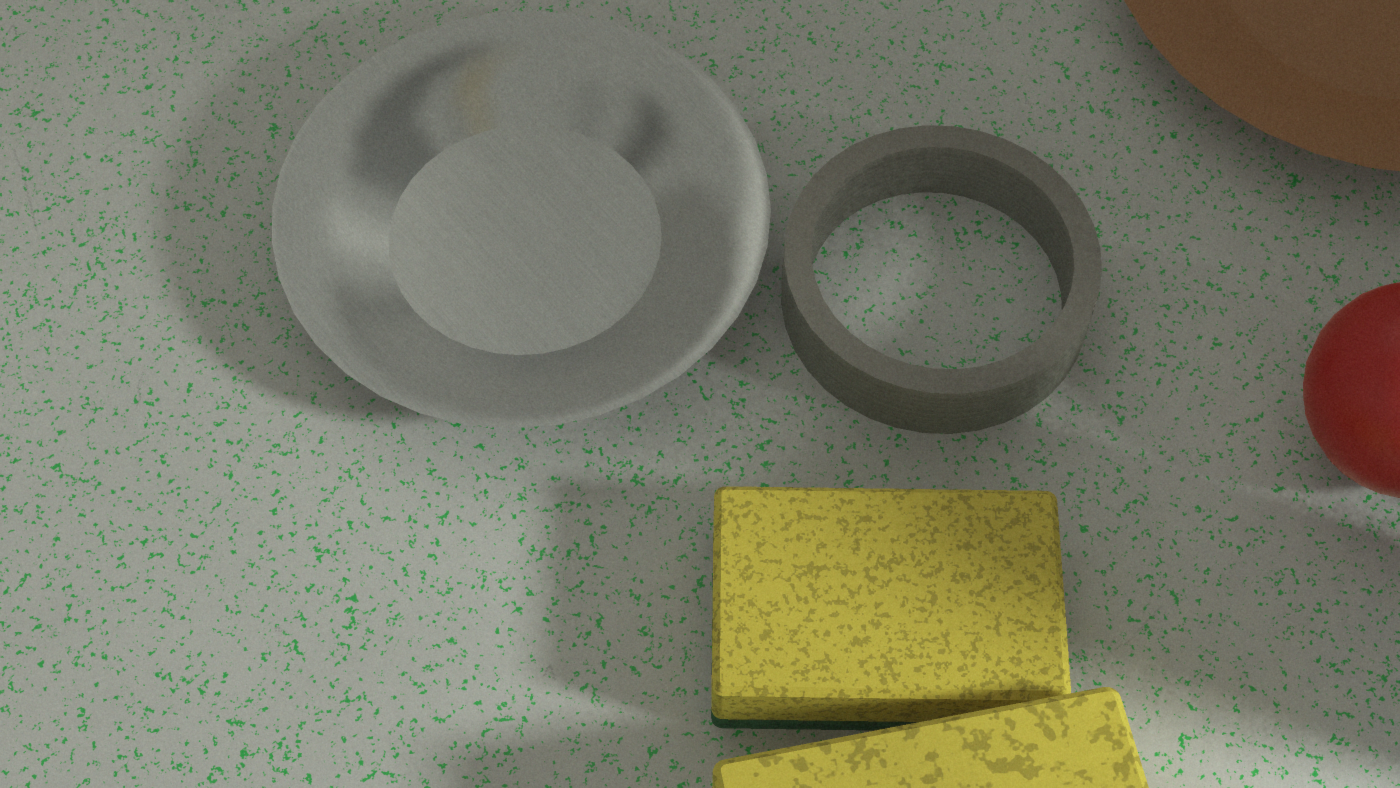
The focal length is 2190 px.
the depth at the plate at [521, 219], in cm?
66.2 centimeters

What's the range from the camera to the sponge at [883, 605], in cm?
57.6 centimeters

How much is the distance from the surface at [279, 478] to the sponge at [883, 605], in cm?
17.8 centimeters

